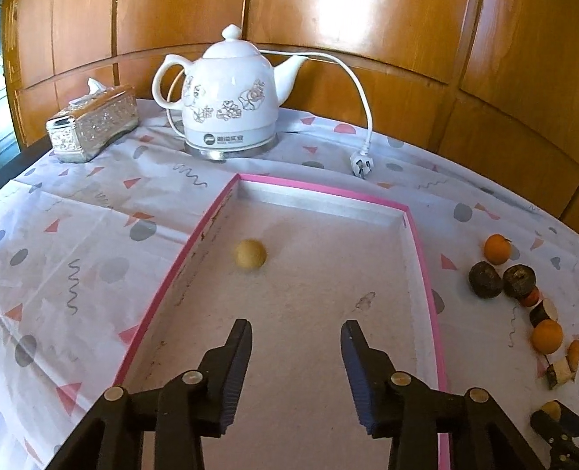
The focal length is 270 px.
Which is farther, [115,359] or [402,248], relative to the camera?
[402,248]

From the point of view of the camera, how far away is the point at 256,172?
33.4 cm

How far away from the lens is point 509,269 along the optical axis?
0.788 ft

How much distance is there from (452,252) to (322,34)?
0.401m

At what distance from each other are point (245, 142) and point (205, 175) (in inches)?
3.41

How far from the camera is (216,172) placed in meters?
0.323

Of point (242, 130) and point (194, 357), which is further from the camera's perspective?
point (242, 130)

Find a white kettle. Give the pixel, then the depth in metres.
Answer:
(229, 96), 0.313 metres

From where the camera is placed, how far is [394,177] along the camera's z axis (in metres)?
0.378

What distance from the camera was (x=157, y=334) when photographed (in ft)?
0.514

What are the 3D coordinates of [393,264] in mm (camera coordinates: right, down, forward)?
(96, 26, 237)

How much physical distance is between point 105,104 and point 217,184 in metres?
0.313

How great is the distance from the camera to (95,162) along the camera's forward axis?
363 millimetres

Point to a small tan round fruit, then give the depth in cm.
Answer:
(250, 254), 20.8 cm

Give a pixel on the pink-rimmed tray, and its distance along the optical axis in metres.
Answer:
[324, 189], 0.276 metres

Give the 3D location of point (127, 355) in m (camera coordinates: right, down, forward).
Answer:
(-0.093, 0.067, 0.123)

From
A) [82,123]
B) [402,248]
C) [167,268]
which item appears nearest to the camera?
[167,268]

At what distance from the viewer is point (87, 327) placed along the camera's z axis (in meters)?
0.159

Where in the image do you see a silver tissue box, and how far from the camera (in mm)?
[93,123], 352 mm

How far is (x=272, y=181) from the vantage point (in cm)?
27.9

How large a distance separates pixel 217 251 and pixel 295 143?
0.263 meters
